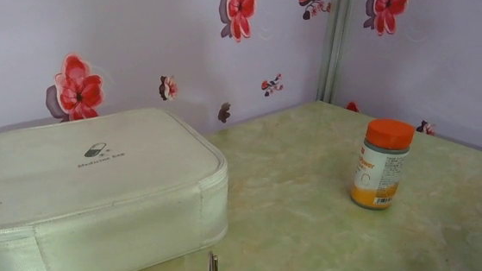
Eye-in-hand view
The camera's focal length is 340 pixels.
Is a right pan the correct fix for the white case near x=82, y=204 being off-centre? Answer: No.
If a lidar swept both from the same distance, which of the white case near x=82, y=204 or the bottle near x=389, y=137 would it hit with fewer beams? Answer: The bottle.
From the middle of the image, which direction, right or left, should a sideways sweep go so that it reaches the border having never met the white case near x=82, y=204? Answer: Right.
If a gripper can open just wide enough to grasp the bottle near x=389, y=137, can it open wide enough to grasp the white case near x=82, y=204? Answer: No.
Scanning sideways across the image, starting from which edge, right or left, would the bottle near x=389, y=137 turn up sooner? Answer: Right.
